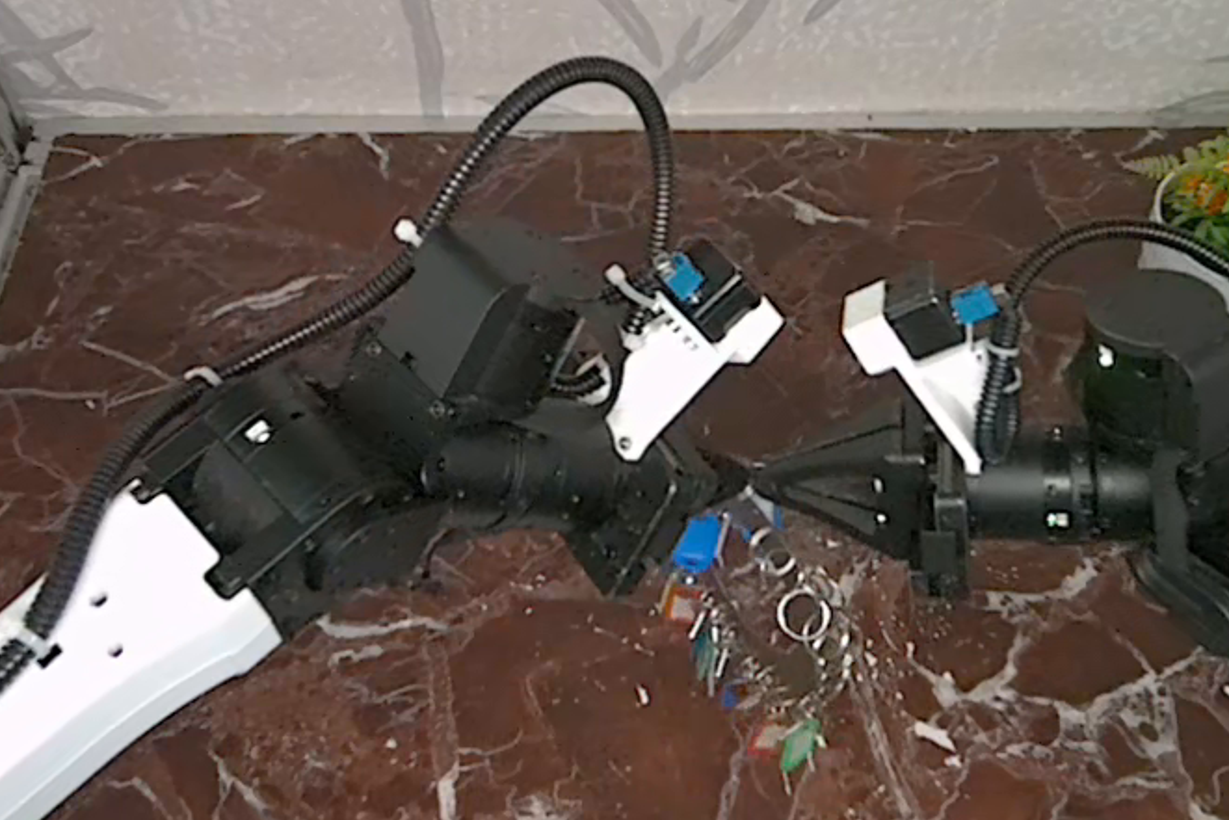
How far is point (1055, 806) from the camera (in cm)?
86.2
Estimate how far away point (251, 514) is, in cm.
46.3
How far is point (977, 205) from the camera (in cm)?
119.3
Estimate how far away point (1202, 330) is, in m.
0.56
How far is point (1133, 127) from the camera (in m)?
1.26
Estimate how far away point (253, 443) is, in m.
0.48
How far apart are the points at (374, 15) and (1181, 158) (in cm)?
67.2
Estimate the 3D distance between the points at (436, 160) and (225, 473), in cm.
77.0
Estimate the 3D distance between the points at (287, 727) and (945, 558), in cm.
48.3
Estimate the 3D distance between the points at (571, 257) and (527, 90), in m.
0.07
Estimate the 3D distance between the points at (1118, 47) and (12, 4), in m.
0.97
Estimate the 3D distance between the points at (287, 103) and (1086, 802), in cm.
86.9
